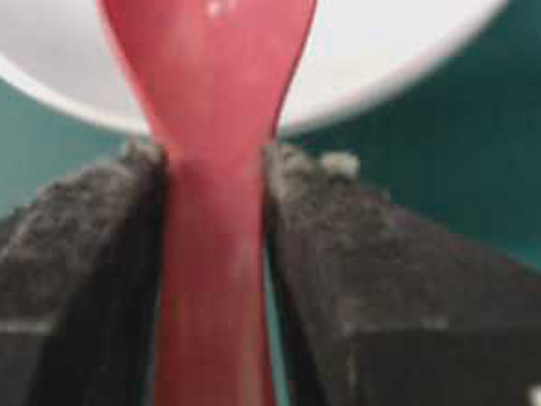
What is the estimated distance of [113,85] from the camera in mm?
266

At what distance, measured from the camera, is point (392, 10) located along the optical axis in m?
0.29

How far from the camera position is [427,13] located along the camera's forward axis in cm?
27.1

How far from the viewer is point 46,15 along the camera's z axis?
287 mm

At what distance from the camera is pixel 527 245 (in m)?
0.30

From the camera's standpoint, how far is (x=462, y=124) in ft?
1.01

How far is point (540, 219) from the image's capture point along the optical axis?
0.30 metres

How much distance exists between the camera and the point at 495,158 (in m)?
0.30

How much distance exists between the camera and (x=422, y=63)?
24.7 cm

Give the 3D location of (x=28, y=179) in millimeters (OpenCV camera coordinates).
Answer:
(-66, -6, 323)

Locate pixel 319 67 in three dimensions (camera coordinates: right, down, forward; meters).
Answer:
(0.011, -0.032, 0.279)
